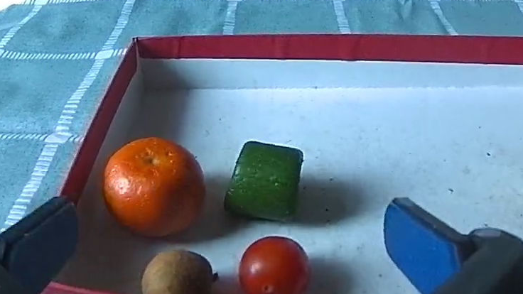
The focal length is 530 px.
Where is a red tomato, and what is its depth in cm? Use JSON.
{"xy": [274, 268], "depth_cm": 18.0}
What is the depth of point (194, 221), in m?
0.22
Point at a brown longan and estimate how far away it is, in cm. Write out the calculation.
Pixel: (177, 275)
Endpoints: (143, 270), (213, 281)
Span in pixels = √((213 - 143)² + (281 - 270)²) = 71 px
Physical span ≈ 2.5 cm
Distance = focal length · physical span / span in pixels = 530 · 2.5 / 71 = 18.7 cm
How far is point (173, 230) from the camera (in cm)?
21.5
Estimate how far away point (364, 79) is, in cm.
32.1
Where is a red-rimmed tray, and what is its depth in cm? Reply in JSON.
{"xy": [360, 48], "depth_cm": 31.8}
